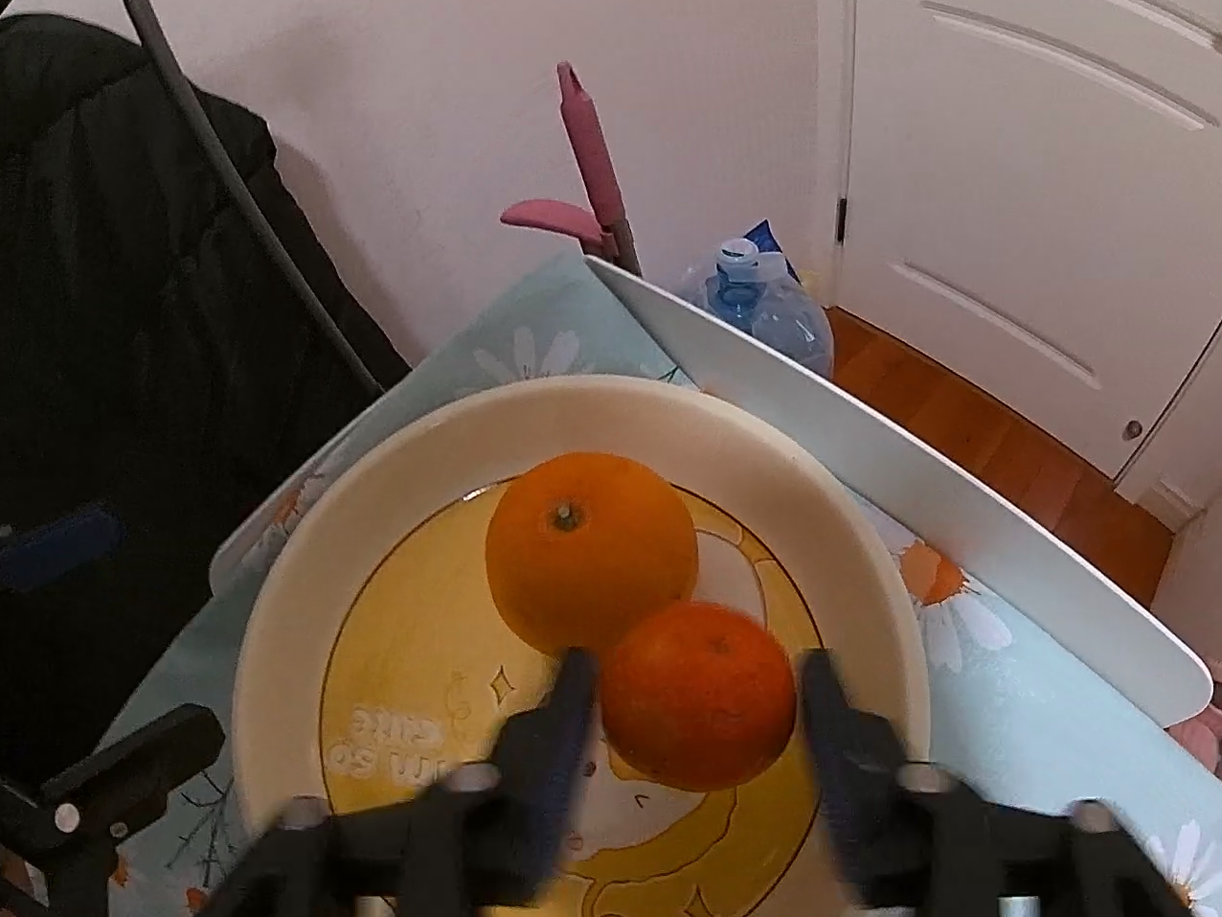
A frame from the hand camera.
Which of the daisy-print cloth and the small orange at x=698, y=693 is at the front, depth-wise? the small orange
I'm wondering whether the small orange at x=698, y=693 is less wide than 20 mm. nope
